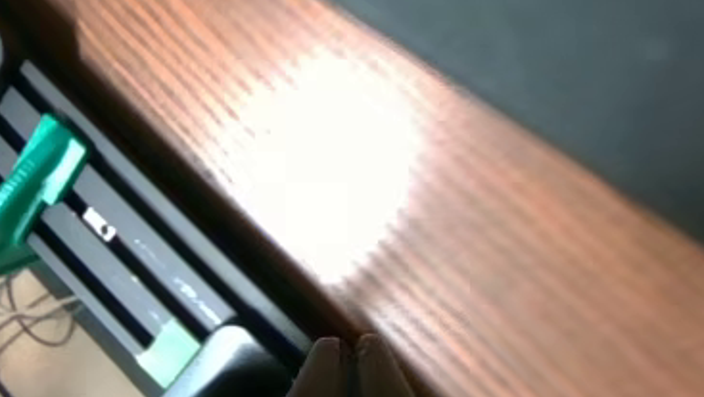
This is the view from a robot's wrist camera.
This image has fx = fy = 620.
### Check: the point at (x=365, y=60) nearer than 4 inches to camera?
no

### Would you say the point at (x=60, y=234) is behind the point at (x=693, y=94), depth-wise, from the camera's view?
yes

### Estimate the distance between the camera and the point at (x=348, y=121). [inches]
Depth: 9 inches.

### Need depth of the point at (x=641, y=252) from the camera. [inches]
It's about 8 inches away.

